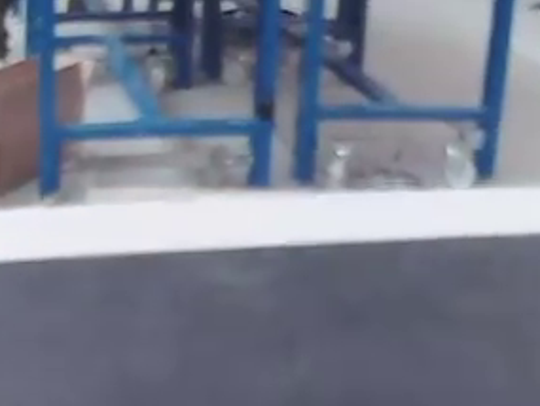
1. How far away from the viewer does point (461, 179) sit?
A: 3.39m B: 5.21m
A
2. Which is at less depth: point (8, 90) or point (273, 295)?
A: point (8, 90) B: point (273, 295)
B
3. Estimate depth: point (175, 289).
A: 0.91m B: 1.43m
A
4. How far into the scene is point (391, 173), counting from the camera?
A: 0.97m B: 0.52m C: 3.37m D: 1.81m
C
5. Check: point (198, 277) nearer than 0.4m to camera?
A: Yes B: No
B
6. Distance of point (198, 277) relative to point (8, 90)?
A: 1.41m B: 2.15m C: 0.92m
B
